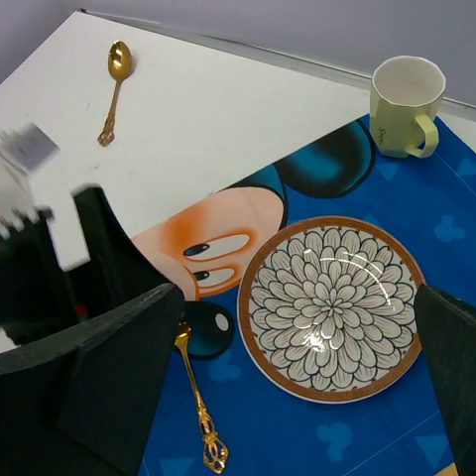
[request] Suppose the pale yellow mug and a cup placed at the exact middle of the image trade positions. Which way does the cup travel, right or left?
A: right
B: left
[reply] A
[request] To tow the pale yellow mug further from the centre of the photo, which side of it should the rope be tied to, right or left?
A: left
B: right
[reply] B
